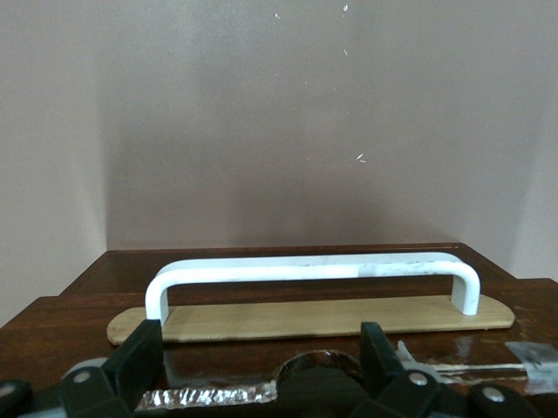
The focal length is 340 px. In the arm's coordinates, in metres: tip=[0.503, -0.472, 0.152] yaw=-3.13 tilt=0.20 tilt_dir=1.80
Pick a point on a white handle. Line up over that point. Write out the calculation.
White handle: at (293, 267)
Spot straight below the gripper: (260, 340)
Error right in the picture ≈ 0.016 m
Error up in the picture ≈ 0.038 m
Picture right, in the arm's axes = (cos(yaw), sin(yaw)) = (cos(-3.13), sin(-3.13)) = (-1.000, -0.012)
Picture up, in the arm's axes = (-sin(yaw), cos(yaw)) = (0.012, -1.000)
Move = error right × picture right + error up × picture up = 0.016 × (-1.000, -0.012) + 0.038 × (0.012, -1.000) = (-0.016, -0.038) m
Goal = tip + move = (0.503, -0.472) + (-0.016, -0.038) = (0.487, -0.510) m
Length of the move = √((-0.016)² + (-0.038)²) = 0.041 m
Already lined up (within 0.02 m)? 0.041 ≥ 0.02, so no
